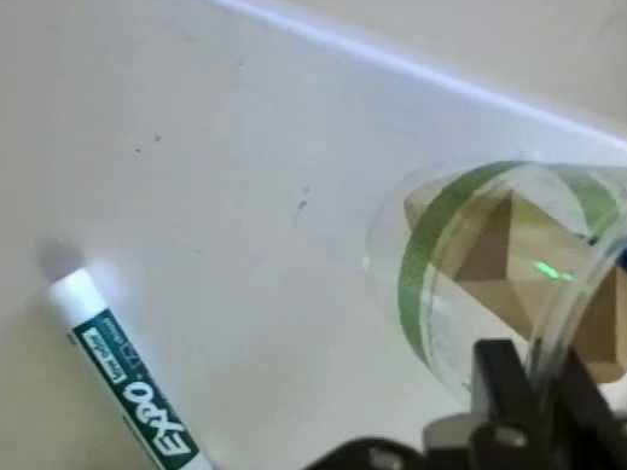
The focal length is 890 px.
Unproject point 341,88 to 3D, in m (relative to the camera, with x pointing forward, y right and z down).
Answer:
(0.292, 0.009, -0.047)

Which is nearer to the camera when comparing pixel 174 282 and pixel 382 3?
pixel 174 282

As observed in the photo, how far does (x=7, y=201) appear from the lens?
1.085 feet

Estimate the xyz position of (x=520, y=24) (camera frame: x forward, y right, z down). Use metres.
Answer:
(0.480, 0.112, -0.114)

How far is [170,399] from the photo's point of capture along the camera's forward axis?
337mm

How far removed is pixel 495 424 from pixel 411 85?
0.175 meters

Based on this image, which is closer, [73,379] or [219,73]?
[219,73]

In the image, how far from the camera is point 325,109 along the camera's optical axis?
29.4 centimetres

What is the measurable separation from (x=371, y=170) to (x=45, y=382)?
155mm

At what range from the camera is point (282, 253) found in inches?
12.27

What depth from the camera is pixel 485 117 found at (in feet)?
0.930

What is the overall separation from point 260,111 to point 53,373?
0.438 feet

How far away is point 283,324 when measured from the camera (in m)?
0.319

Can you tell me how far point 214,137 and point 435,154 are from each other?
0.247ft

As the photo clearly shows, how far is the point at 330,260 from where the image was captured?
1.012 ft

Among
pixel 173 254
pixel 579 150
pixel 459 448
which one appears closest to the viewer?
pixel 459 448

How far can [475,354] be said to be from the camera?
16.0 cm
